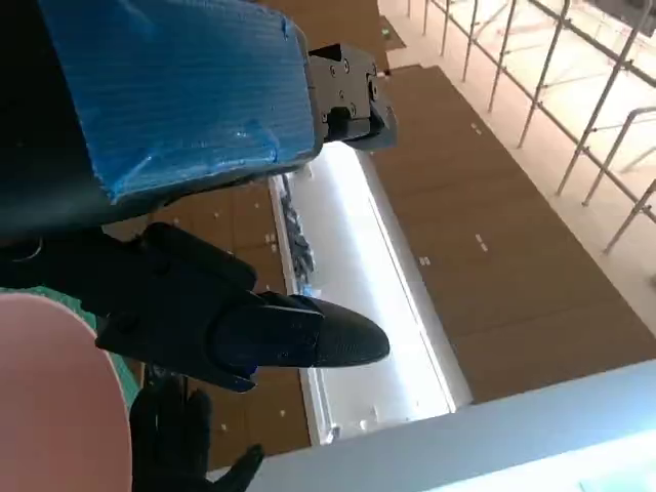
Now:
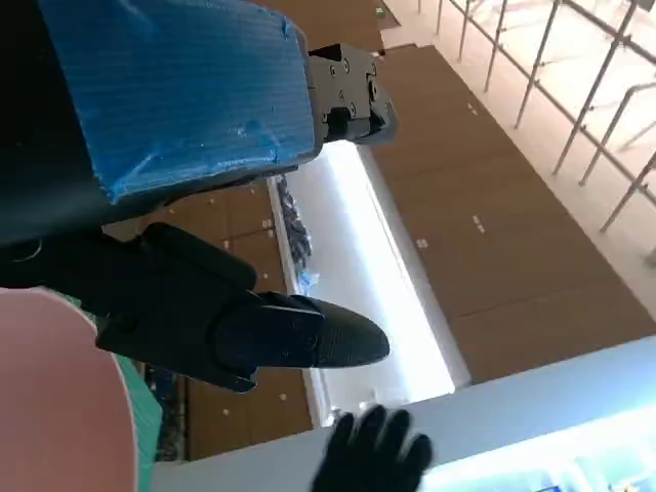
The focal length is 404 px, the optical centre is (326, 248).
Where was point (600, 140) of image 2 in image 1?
[602, 162]
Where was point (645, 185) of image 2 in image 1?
[648, 206]
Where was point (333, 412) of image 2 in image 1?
[333, 430]
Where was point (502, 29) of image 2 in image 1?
[506, 51]
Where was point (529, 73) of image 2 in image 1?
[532, 94]
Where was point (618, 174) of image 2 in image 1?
[621, 195]
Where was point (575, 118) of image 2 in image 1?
[578, 139]
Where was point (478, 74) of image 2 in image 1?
[482, 95]
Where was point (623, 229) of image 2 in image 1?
[627, 250]
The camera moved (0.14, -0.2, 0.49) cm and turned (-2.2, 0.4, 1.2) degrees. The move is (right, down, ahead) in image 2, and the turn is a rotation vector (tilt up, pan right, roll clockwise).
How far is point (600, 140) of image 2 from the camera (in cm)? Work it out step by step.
Same point in image 1: (602, 162)
Lens distortion: small
Without the rotation = (602, 162) rotated by (2.2, -0.4, -1.2) degrees = (598, 140)
Disparity in x = 598 - 600 = -2 px, too small to triangulate
Depth ~ 253.2 cm
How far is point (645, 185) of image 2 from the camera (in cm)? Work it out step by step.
Same point in image 1: (648, 206)
Lens distortion: small
Without the rotation = (648, 206) rotated by (2.2, -0.4, -1.2) degrees = (644, 184)
Disparity in x = 644 - 645 = -1 px, too small to triangulate
Depth ~ 229.6 cm
